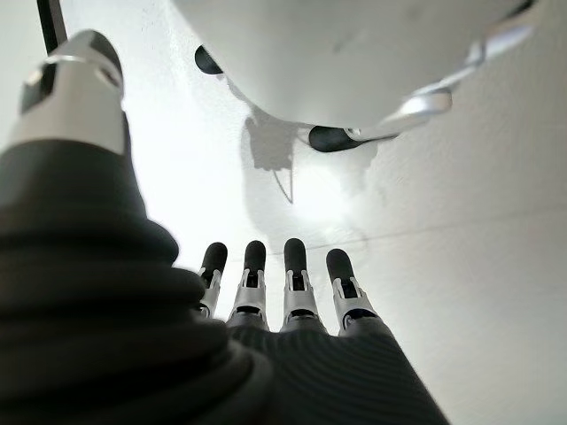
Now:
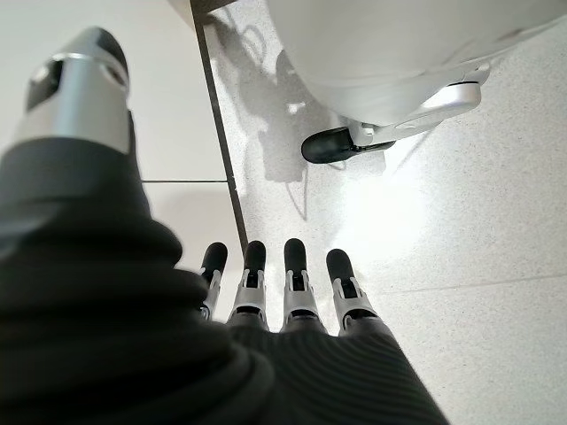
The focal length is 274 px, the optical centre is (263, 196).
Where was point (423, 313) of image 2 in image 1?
[268, 274]
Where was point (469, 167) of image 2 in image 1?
[301, 151]
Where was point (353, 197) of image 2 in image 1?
[213, 178]
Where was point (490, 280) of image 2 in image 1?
[316, 242]
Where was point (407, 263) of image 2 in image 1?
[255, 233]
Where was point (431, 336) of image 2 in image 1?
[274, 292]
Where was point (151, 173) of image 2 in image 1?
out of view
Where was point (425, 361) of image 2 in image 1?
[270, 313]
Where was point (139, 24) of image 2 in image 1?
out of view
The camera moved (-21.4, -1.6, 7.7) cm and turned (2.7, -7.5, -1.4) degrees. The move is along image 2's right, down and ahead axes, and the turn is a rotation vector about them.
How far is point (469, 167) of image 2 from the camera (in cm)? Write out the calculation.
In image 1: (301, 151)
Lens distortion: too large to triangulate
Estimated depth: about 51.6 cm
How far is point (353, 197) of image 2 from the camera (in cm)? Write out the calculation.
In image 1: (213, 178)
Lens distortion: small
Without the rotation = (213, 178) rotated by (-2.7, 7.5, 1.4) degrees = (250, 190)
Shift in x = 250 - 353 = -103 px
Pixels from centre = 250 - 263 = -13 px
Depth = (focal length * move right - pixels from centre * move ahead) / shift = (274 * (-21.4) - (-13) * 7.7) / (-103) = (-5863.6 - (-100.1)) / (-103) = -5763.5 / (-103) = 56.0 cm
